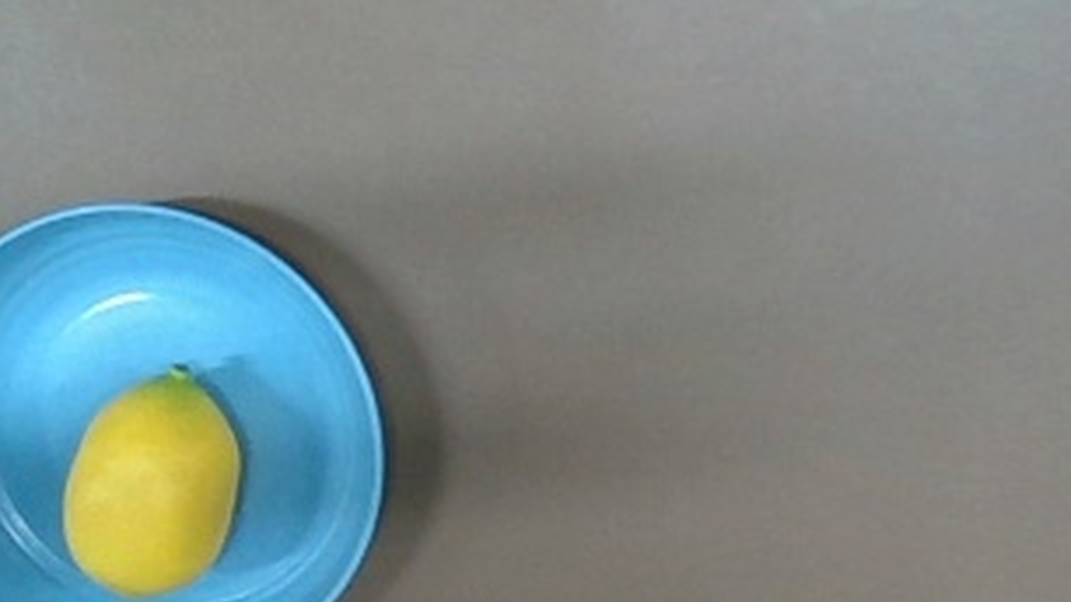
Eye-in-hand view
Q: Tell me the distance from the viewpoint to the blue plate near (103, 295). In centimetres, please.
A: 54.5 centimetres
Q: Determine whether the lemon is narrower than 3 centimetres.
A: no
Q: What is the distance between the camera and the lemon (centimetres)?
A: 50.4 centimetres
